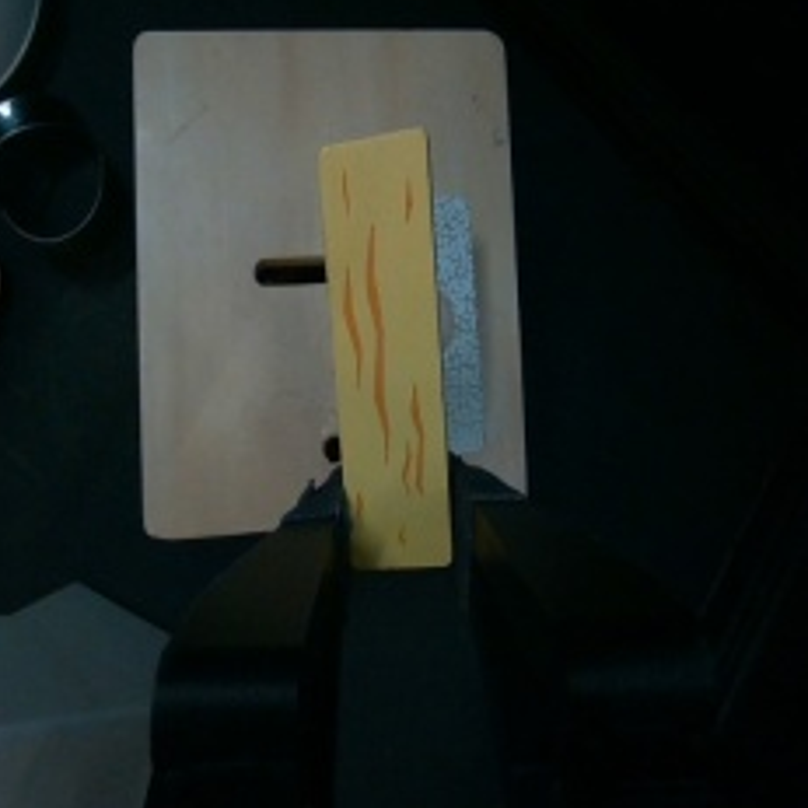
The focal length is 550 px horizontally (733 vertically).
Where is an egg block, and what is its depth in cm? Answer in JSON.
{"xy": [390, 330], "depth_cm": 11.8}
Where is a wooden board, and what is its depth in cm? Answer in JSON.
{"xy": [232, 190], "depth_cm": 21.0}
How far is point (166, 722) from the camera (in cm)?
7.2
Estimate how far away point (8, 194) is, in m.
0.301
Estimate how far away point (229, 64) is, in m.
0.211
